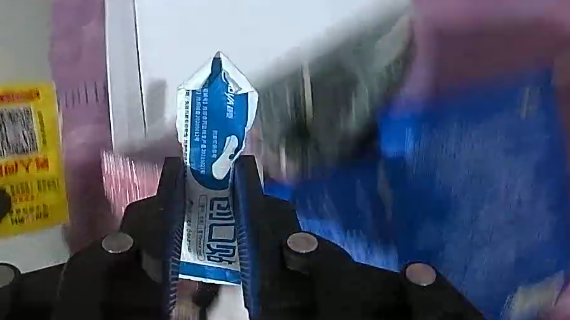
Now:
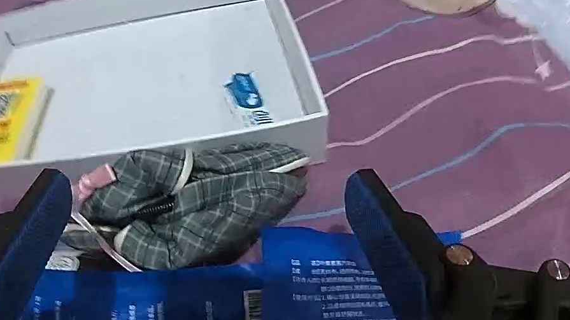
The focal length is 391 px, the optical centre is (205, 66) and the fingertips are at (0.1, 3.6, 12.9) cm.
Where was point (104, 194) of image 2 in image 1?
[265, 137]
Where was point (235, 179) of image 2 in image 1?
[349, 85]
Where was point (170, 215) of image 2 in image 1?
[310, 131]
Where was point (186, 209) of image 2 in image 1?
[320, 123]
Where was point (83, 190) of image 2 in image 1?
[248, 136]
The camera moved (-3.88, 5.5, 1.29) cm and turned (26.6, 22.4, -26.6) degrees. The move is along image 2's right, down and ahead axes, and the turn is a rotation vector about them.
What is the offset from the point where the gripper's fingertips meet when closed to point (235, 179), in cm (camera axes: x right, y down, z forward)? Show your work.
Match in image 1: (349, 85)
Lens distortion: small
Corrected for the turn = (349, 85) rotated by (-26.6, -22.4, 26.6) degrees = (131, 311)
Disparity in y = 311 - 179 = 132 px
Pixels from centre = 311 - 66 = 245 px
Depth = (focal length * move down - pixels from centre * move ahead) / disparity = (391 * 5.5 - 245 * 1.29) / 132 = (2150.5 - 316.05) / 132 = 1834.45 / 132 = 13.9 cm
Right of the camera: about 1.1 cm
Down from the camera: about 4.2 cm
From the fingertips = (right, down, depth) - fingertips = (1.1, 4.2, 13.9) - (0.1, 3.6, 12.9) = (1.0, 0.6, 1.0) cm
Between the fingers? maybe
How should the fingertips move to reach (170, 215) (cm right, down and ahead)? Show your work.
Match in image 1: (310, 131)
Lens distortion: small
Corrected for the turn = (310, 131) rotated by (-26.6, -22.4, 26.6) degrees = (64, 357)
Disparity in y = 357 - 215 = 142 px
Pixels from centre = 357 - 66 = 291 px
Depth = (focal length * move down - pixels from centre * move ahead) / disparity = (391 * 5.5 - 291 * 1.29) / 142 = (2150.5 - 375.39) / 142 = 1775.11 / 142 = 12.5 cm
Right of the camera: about -1.2 cm
Down from the camera: about 5.0 cm
From the fingertips = (right, down, depth) - fingertips = (-1.2, 5.0, 12.5) - (0.1, 3.6, 12.9) = (-1.3, 1.4, -0.4) cm
Between the fingers? maybe
